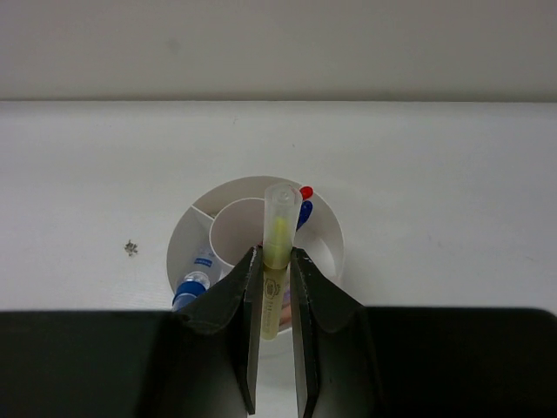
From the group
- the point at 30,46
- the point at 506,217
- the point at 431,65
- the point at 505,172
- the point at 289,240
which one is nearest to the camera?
the point at 289,240

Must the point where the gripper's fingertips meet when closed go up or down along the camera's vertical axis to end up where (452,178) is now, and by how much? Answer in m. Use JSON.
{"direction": "up", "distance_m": 0.055}

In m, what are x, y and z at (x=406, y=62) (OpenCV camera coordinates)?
(0.174, -0.194, 0.454)

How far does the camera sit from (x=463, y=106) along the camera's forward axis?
1.565 ft

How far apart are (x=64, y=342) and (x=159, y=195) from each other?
1.409ft

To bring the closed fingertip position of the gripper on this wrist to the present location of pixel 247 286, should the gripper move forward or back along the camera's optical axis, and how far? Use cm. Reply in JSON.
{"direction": "back", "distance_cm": 5.1}

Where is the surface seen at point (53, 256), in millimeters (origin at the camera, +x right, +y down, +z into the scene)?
(-266, 58, 406)

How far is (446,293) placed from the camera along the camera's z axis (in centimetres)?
33.7

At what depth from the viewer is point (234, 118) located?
1.664 ft

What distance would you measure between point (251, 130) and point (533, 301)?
0.383 metres

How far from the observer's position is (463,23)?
15.85 inches

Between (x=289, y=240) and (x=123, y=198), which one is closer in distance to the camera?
(x=289, y=240)

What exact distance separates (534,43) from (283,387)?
488mm

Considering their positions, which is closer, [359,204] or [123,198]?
[359,204]

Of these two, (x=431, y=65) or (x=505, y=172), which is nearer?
(x=505, y=172)

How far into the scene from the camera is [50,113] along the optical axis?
559 millimetres

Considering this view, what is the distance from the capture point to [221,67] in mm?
492

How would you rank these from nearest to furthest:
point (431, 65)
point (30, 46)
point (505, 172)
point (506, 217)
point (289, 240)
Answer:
point (289, 240), point (506, 217), point (505, 172), point (431, 65), point (30, 46)

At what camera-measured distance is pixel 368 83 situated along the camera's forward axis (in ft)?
1.601

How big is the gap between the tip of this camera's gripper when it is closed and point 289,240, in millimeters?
15

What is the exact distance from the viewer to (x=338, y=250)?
0.944ft

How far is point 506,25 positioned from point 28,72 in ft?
2.224

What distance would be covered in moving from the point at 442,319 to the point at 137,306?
1.238 ft

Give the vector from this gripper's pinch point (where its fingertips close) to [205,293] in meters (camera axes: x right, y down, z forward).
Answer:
(-0.019, 0.002, -0.056)

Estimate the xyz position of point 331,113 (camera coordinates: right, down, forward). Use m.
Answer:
(0.080, -0.135, 0.494)

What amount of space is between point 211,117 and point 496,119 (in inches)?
15.71

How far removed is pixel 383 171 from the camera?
1.403 ft
